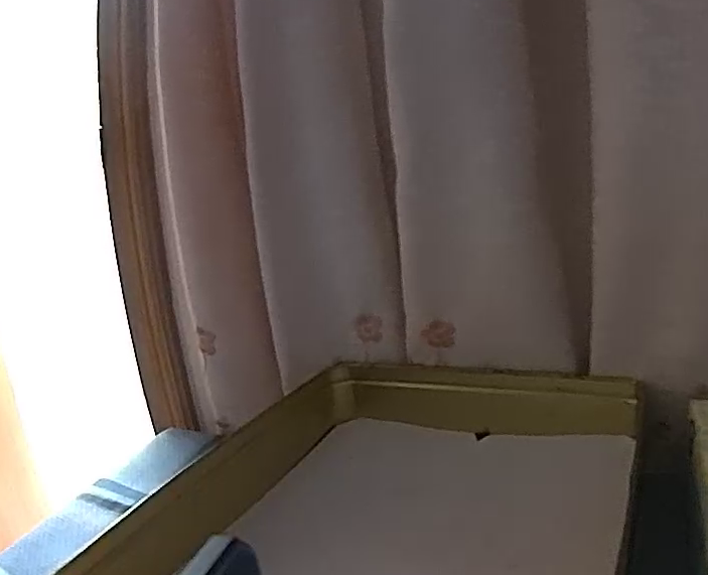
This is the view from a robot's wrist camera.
Looking at the surface at (571, 475) and the surface at (110, 185), what sits nearer the lens is the surface at (571, 475).
Looking at the surface at (613, 505) and the surface at (455, 316), what sits nearer the lens is the surface at (613, 505).
Looking at the surface at (551, 262) and the surface at (96, 60), what sits nearer the lens is the surface at (551, 262).
From where the picture was taken, the surface at (314, 250) is about 33.6 cm away.
